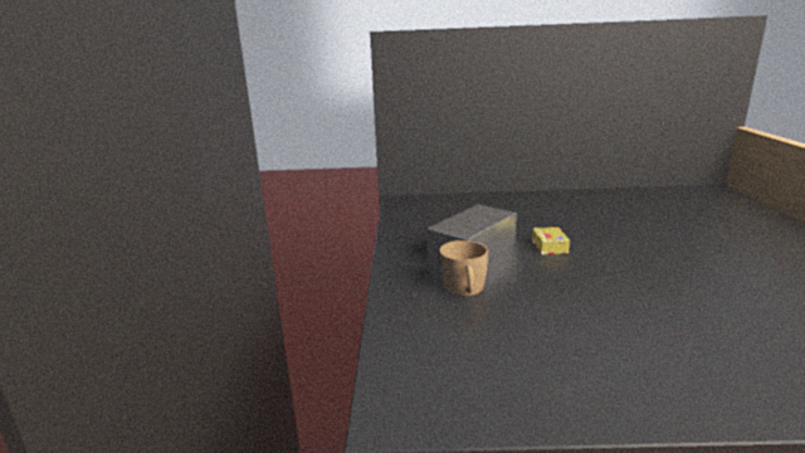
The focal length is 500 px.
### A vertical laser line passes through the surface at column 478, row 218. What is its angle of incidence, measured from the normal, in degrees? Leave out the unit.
0

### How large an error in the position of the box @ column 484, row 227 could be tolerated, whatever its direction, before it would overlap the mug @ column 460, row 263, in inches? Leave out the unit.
0.3

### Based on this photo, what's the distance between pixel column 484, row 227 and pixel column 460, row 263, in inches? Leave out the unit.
6.2

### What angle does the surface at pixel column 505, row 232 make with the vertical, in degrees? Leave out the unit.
0

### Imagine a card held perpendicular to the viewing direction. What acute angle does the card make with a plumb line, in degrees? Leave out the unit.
21

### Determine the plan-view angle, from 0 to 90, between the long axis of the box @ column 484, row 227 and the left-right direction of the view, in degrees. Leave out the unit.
48

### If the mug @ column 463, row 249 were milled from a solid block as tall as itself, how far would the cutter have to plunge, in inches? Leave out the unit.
2.6

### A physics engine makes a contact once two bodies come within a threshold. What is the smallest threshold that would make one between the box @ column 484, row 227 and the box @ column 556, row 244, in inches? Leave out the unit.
1.6

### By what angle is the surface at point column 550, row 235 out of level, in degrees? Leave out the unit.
2

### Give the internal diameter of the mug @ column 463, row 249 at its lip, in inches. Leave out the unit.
3.1

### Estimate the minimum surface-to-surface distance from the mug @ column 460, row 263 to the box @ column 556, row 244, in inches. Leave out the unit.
6.7

